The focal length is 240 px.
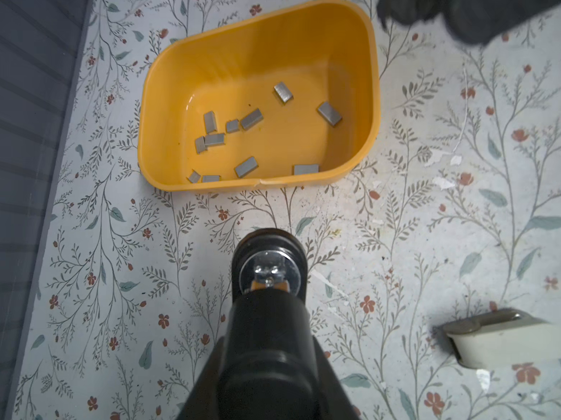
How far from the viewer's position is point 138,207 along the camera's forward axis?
1.063 feet

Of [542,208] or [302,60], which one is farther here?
[302,60]

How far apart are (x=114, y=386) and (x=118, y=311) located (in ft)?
0.274

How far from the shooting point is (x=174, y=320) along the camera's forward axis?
0.285 m

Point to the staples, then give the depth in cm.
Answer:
[252,119], 29.4 cm

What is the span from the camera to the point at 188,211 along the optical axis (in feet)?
1.001

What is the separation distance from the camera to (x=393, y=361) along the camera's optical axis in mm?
230

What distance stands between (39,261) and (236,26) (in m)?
0.441

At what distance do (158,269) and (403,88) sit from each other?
34.7 cm

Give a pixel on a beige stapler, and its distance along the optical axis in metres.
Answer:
[502, 339], 0.187 metres

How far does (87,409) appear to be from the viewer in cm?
29.3

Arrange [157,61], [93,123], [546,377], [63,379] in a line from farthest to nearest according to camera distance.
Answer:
[93,123], [63,379], [157,61], [546,377]

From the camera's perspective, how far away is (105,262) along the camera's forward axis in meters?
0.322

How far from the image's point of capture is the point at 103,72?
0.384 meters

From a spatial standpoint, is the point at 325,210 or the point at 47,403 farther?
the point at 47,403

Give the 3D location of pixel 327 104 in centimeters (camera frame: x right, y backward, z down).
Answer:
(5.1, -27.4, -10.9)

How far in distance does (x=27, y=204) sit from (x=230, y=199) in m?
0.361

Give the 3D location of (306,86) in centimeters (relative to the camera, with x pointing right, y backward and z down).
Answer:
(2.9, -28.9, -13.6)

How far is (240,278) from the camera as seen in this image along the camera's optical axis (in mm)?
111
